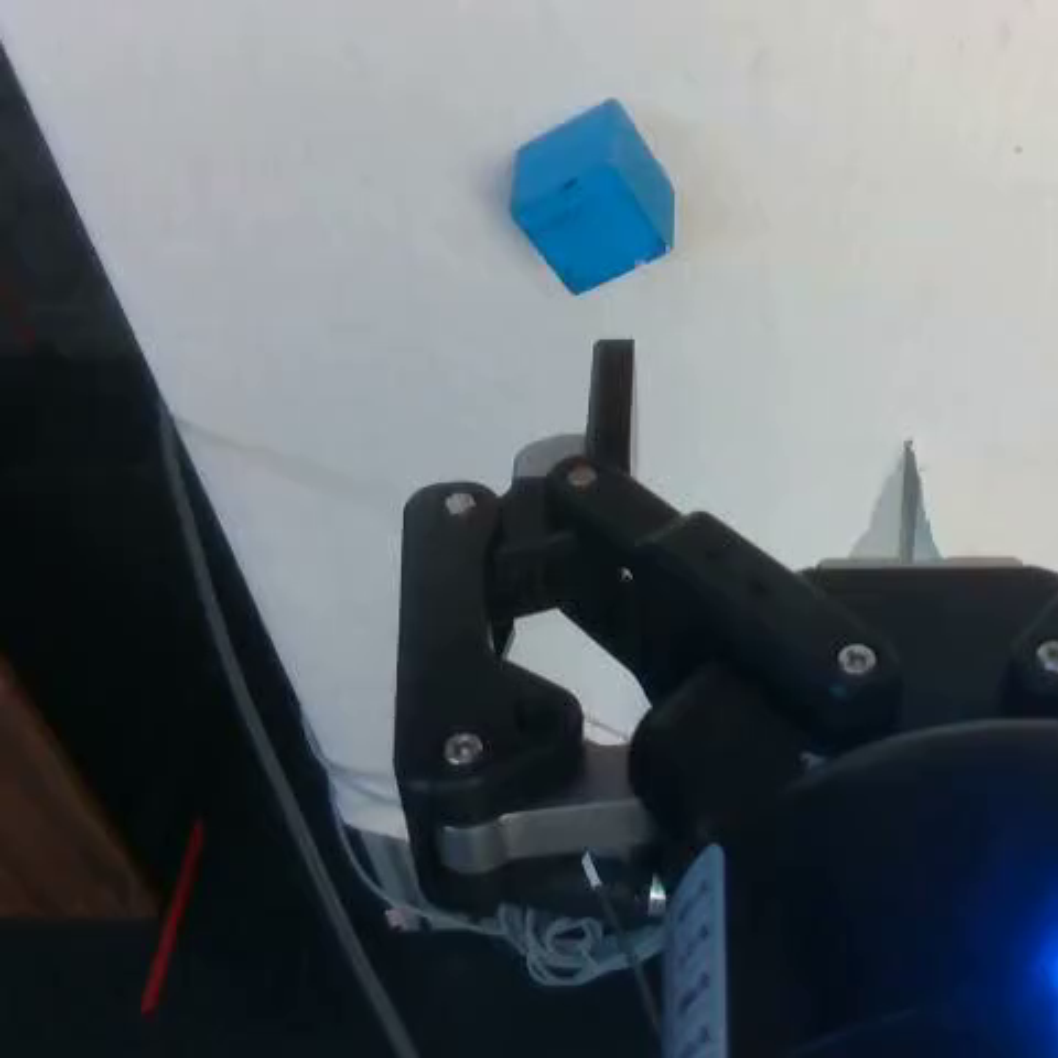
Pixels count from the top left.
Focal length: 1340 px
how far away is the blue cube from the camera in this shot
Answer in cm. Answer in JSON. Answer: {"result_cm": 53.5}
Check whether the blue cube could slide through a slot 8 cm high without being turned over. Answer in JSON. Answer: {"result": true}
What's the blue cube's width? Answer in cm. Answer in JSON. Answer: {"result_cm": 6.4}
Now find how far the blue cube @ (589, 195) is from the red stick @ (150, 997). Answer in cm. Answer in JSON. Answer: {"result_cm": 86.4}
